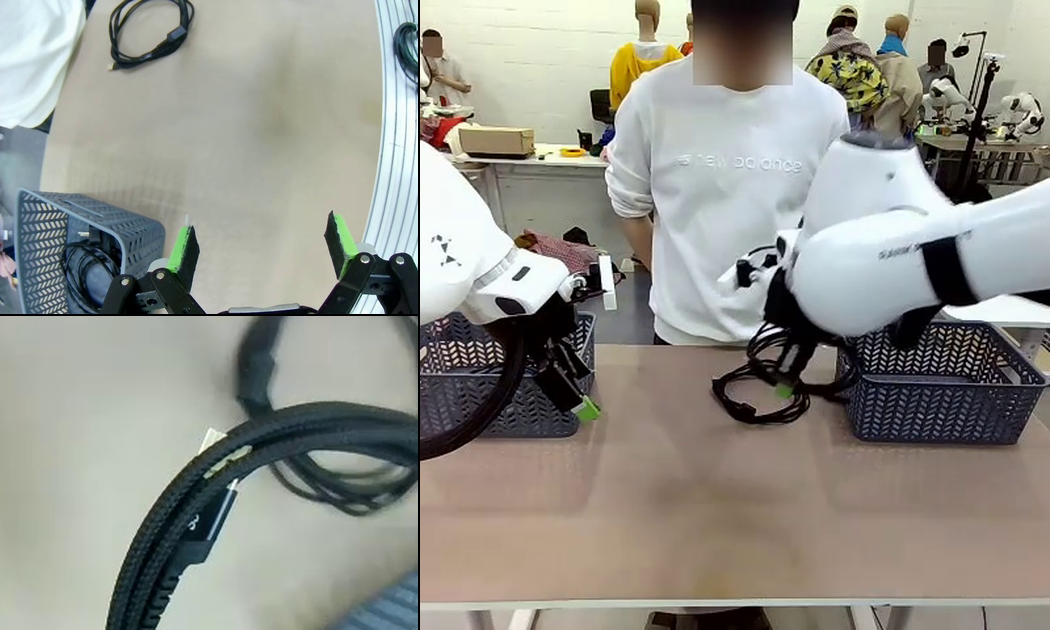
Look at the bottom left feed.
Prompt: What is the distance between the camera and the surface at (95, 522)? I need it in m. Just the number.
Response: 0.327

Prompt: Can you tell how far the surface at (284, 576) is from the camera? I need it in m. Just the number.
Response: 0.370

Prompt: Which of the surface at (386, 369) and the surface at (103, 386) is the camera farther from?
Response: surface at (386, 369)

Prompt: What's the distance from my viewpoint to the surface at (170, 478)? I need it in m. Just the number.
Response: 0.339

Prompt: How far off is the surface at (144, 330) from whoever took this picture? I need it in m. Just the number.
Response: 0.328

